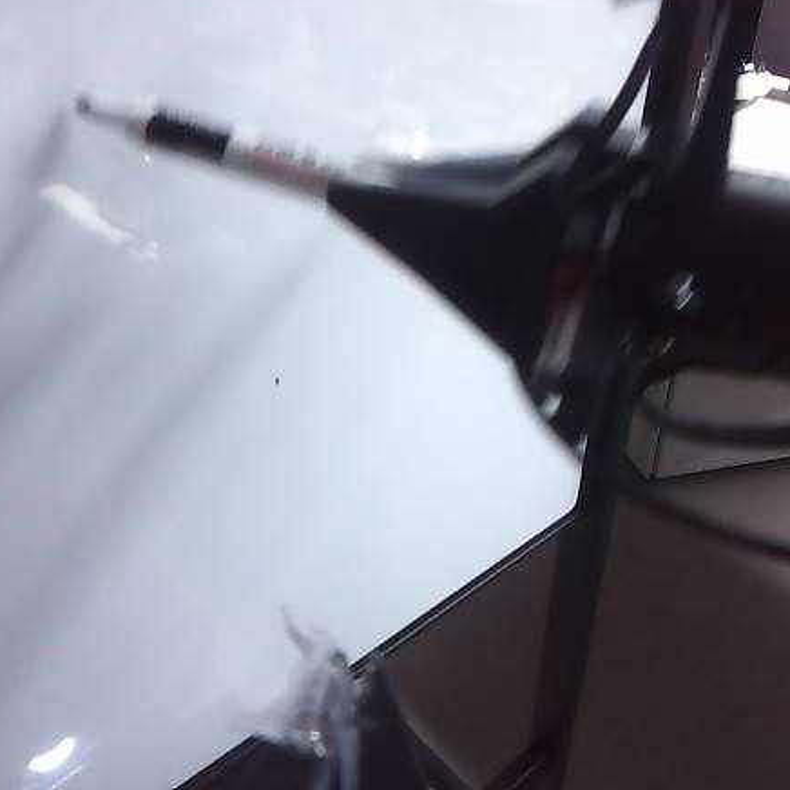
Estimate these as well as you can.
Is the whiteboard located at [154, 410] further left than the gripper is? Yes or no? yes
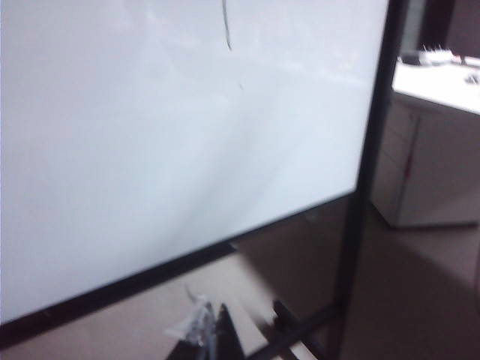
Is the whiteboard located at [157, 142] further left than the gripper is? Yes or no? yes
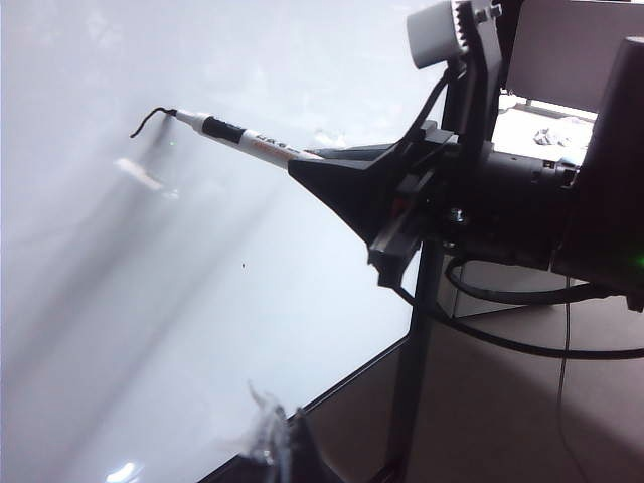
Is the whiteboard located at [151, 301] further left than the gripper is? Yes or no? yes
